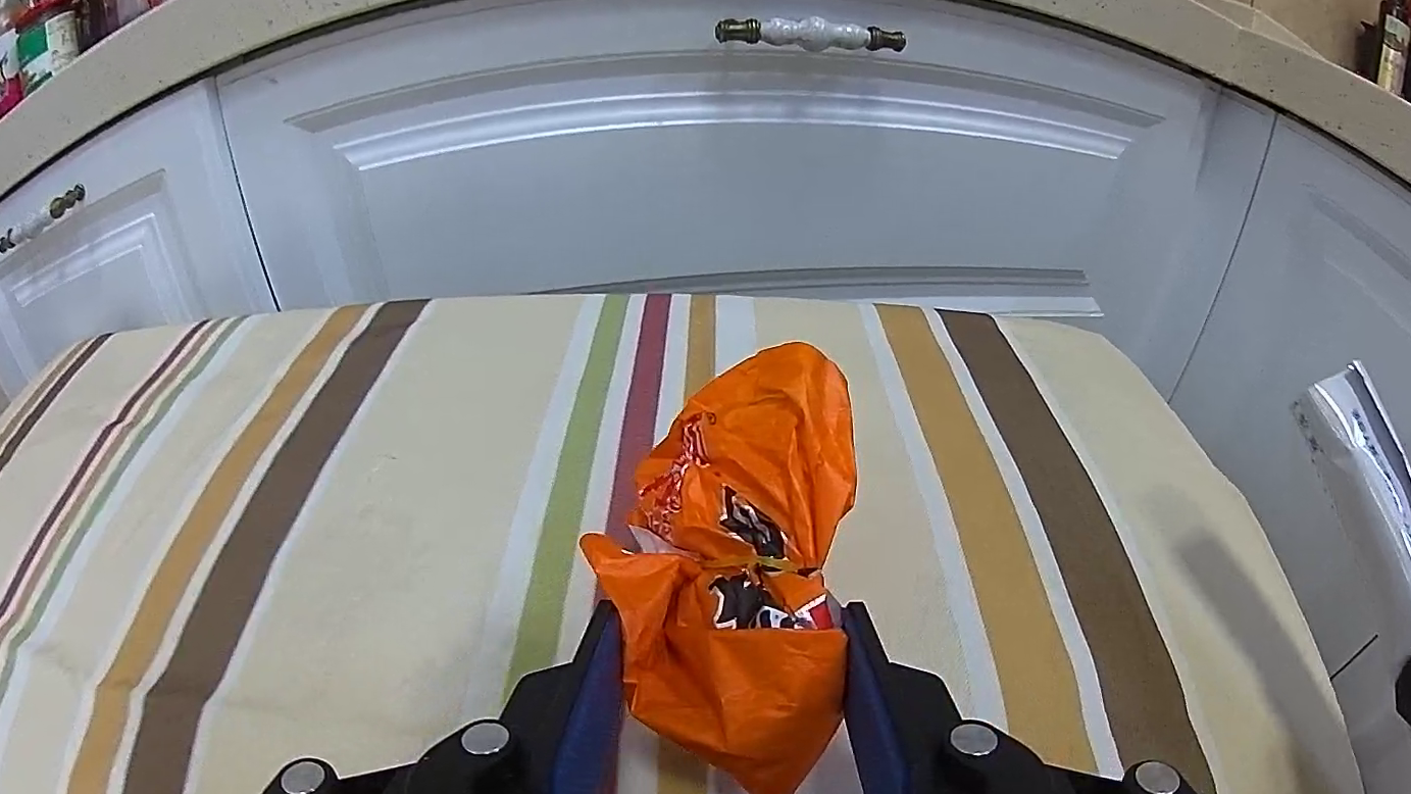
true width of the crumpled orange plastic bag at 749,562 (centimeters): 4.5
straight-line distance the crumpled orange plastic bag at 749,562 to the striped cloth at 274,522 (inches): 7.1
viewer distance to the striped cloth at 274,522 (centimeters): 18.3
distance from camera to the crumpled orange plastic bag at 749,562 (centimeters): 11.7
